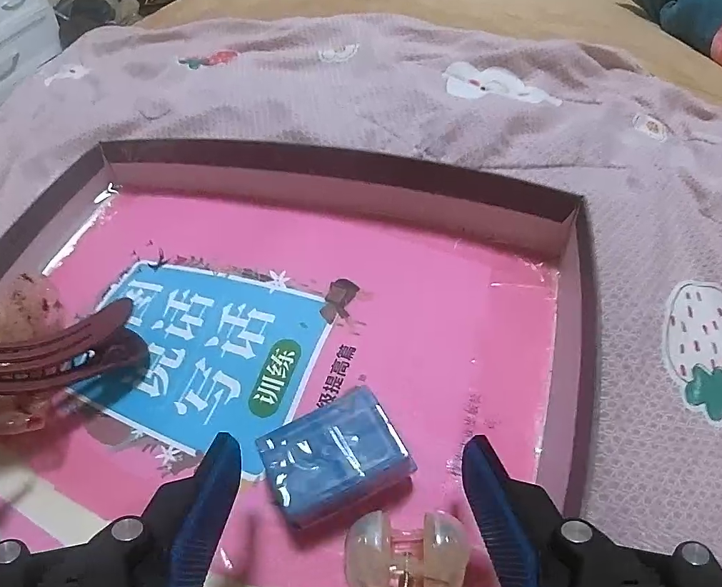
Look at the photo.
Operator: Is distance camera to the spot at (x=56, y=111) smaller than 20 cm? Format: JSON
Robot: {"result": false}
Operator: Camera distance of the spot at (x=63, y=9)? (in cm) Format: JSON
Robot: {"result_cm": 108.4}
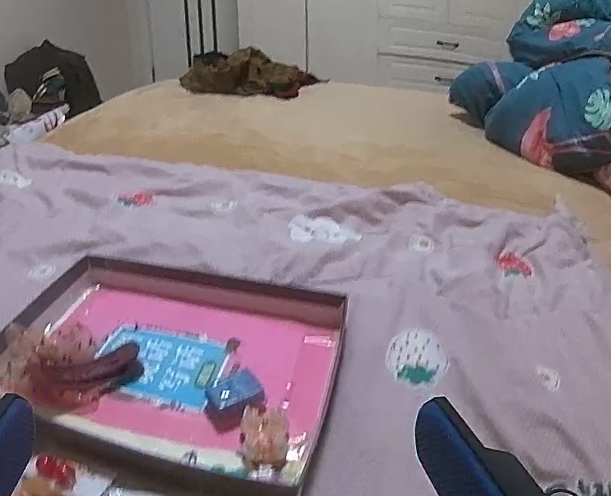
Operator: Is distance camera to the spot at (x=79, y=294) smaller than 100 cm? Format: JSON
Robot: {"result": true}
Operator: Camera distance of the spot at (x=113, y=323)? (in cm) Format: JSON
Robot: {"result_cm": 46.7}
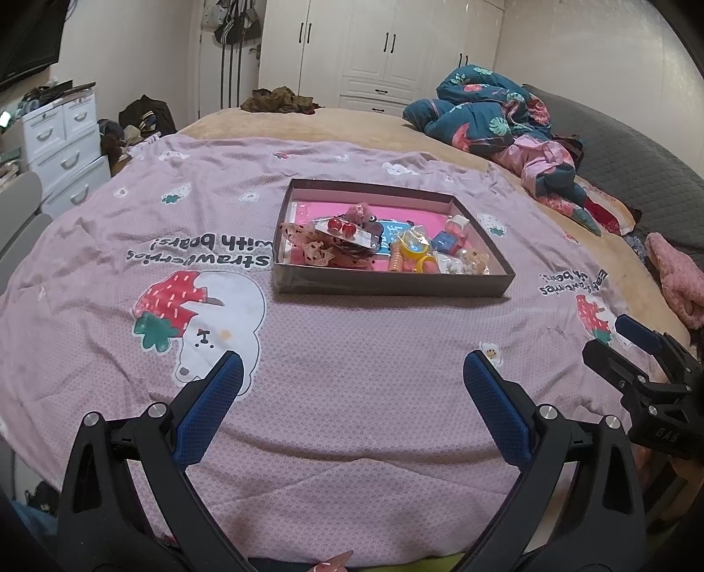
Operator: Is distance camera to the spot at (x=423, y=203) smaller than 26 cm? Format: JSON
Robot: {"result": false}
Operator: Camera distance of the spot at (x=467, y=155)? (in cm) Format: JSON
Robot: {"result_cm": 100.8}
